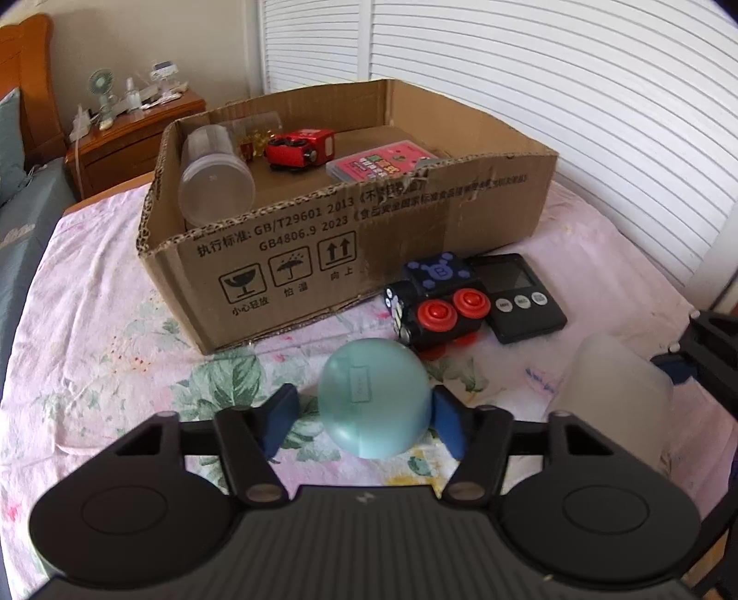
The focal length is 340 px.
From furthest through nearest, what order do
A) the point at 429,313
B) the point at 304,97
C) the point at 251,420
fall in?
the point at 304,97, the point at 429,313, the point at 251,420

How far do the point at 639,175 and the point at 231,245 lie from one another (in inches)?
19.27

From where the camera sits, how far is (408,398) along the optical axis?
0.135 m

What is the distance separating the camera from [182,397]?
0.161 meters

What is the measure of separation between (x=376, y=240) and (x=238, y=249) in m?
0.070

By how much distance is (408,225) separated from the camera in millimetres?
176

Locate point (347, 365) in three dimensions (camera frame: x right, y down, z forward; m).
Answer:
(-0.007, 0.024, 0.145)

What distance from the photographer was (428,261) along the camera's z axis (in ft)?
0.630

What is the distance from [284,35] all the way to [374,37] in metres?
0.569

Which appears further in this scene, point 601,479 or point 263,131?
point 263,131

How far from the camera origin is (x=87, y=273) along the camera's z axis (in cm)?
22.3

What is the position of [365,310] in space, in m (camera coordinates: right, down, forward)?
(0.000, 0.000, 0.202)

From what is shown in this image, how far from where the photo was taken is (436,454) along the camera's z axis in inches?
5.77

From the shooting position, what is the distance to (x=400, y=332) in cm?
17.6

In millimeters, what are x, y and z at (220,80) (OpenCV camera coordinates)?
(-606, -961, 1109)

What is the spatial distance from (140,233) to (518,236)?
23.8cm

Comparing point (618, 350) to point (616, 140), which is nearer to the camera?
point (618, 350)

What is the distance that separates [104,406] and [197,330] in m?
0.081

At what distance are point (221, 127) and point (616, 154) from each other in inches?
18.86

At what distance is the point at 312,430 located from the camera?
154mm

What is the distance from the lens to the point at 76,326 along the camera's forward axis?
0.187 meters

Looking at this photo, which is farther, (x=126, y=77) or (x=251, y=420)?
(x=126, y=77)

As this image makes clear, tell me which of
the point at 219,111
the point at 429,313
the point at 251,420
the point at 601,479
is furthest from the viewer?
the point at 219,111
